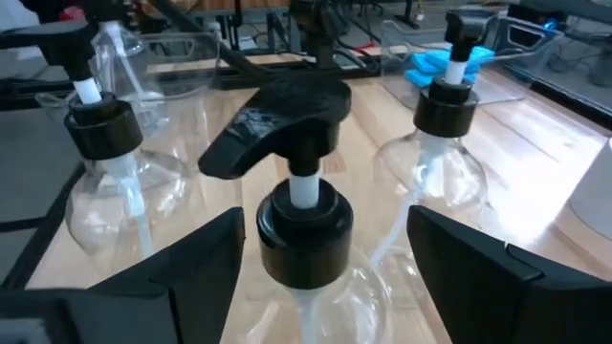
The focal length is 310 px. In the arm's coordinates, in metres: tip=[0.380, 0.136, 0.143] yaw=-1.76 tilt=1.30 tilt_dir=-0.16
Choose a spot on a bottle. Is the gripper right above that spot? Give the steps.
Bottle: pixel (427, 172)
Where the gripper would land: (334, 224)
Offset right in the image ≈ 0.059 m
Offset up in the image ≈ 0.069 m
Image right, in the arm's axes = (cos(yaw), sin(yaw)) = (cos(-1.76), sin(-1.76)) = (-0.188, -0.982)
Image up, in the arm's axes = (-sin(yaw), cos(yaw)) = (0.982, -0.188)
Move = offset right × image right + offset up × image up = 0.059 × (-0.188, -0.982) + 0.069 × (0.982, -0.188) = (0.057, -0.071) m
Target = tip + move = (0.380, 0.136) + (0.057, -0.071) = (0.437, 0.065) m
Distance to move = √(0.057² + (-0.071)²) = 0.091 m
Lined up (within 0.02 m)? 0.091 ≥ 0.02, so no
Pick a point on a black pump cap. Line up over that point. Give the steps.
Black pump cap: pixel (100, 123)
Where the gripper would land: (334, 224)
Offset right in the image ≈ -0.106 m
Offset up in the image ≈ 0.053 m
Image right, in the arm's axes = (cos(yaw), sin(yaw)) = (cos(-1.76), sin(-1.76)) = (-0.188, -0.982)
Image up, in the arm's axes = (-sin(yaw), cos(yaw)) = (0.982, -0.188)
Move = offset right × image right + offset up × image up = -0.106 × (-0.188, -0.982) + 0.053 × (0.982, -0.188) = (0.072, 0.094) m
Target = tip + move = (0.380, 0.136) + (0.072, 0.094) = (0.452, 0.230) m
Distance to move = √(0.072² + 0.094²) = 0.118 m
Lined up to begin with (within 0.02 m)? 0.118 ≥ 0.02, so no
